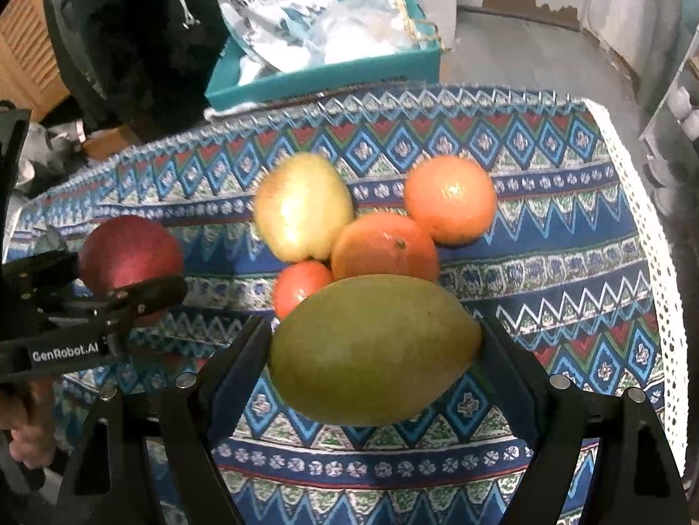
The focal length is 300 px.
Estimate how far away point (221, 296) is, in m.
0.22
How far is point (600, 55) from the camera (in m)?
0.92
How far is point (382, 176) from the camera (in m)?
0.25
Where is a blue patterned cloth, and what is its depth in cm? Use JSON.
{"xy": [556, 267], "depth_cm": 19.9}
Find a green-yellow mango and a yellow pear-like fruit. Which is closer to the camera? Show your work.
Green-yellow mango: at (374, 350), depth ≈ 8.9 cm
Yellow pear-like fruit: at (303, 206), depth ≈ 18.6 cm
Comparison: 8.9 < 18.6
Closer: green-yellow mango
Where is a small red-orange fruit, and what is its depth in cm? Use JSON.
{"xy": [301, 284], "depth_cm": 18.2}
